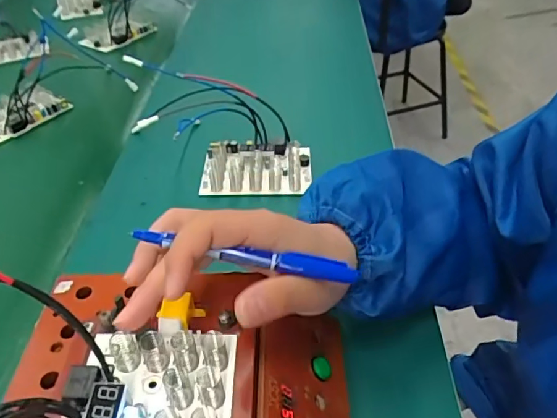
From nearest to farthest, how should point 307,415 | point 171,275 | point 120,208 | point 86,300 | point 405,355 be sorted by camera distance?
point 171,275 < point 307,415 < point 86,300 < point 405,355 < point 120,208

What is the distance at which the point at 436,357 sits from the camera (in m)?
0.382

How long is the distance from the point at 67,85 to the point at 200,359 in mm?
622

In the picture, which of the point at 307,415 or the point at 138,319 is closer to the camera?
the point at 138,319

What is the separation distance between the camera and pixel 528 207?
1.199 ft

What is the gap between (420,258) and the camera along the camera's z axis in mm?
349

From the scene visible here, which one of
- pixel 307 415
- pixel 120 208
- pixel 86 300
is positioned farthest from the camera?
pixel 120 208

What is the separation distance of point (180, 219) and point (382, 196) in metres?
0.141

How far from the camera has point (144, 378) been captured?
27.2 centimetres

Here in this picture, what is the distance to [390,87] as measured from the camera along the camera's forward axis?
2.525 m

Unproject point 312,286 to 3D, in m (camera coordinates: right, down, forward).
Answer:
(0.019, 0.045, 0.274)

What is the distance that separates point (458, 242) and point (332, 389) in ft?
0.490

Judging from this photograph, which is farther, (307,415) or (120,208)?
(120,208)

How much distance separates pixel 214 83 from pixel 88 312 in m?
0.309

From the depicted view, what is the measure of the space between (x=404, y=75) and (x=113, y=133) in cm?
201.0

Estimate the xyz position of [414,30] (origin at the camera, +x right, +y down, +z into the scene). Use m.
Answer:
(0.491, -0.645, 1.713)

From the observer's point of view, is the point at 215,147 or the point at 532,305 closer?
the point at 532,305

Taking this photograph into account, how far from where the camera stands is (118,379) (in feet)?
0.894

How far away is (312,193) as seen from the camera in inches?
14.68

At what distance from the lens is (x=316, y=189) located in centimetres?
37.0

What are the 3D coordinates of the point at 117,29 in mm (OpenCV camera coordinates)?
(-311, -346, 916)

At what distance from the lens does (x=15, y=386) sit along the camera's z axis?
0.967ft

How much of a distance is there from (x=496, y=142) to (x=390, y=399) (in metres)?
0.230
